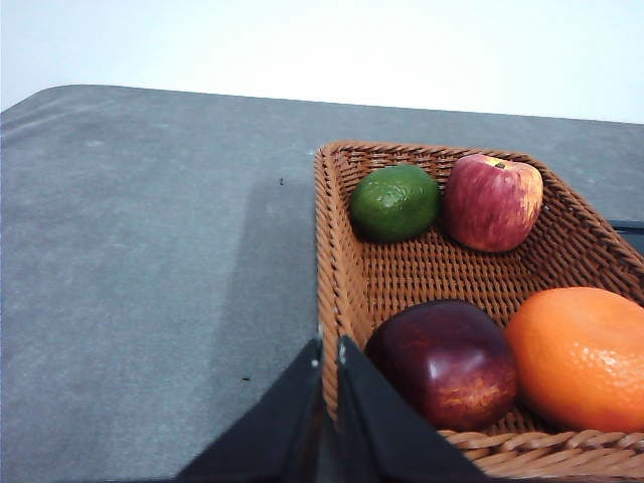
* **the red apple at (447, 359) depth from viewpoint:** 19.2 cm.
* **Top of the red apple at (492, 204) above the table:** 8.2 cm.
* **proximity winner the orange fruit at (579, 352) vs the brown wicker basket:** The orange fruit.
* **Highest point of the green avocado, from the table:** 6.8 cm.
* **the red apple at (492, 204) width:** 6.8 cm.
